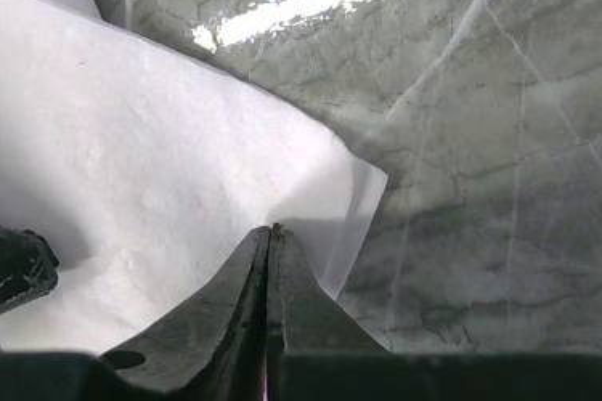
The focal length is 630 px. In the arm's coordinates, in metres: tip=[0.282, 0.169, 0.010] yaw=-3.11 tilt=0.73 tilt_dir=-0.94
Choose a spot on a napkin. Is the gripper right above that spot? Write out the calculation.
Napkin: at (76, 132)
Spot straight below the gripper: (278, 240)
Offset right in the picture ~ -0.048 m
Offset up in the picture ~ 0.025 m
Picture right, in the arm's axes = (cos(yaw), sin(yaw)) = (cos(-3.11), sin(-3.11)) = (-1.000, -0.032)
Picture up, in the arm's axes = (-sin(yaw), cos(yaw)) = (0.032, -1.000)
Move = offset right * picture right + offset up * picture up = -0.048 * (-1.000, -0.032) + 0.025 * (0.032, -1.000) = (0.049, -0.023) m
New position = tip + move = (0.282, 0.169) + (0.049, -0.023) = (0.331, 0.146) m
Distance to move = sqrt(0.049**2 + (-0.023)**2) = 0.054 m
Lined up (within 0.02 m)? 0.054 >= 0.02, so no
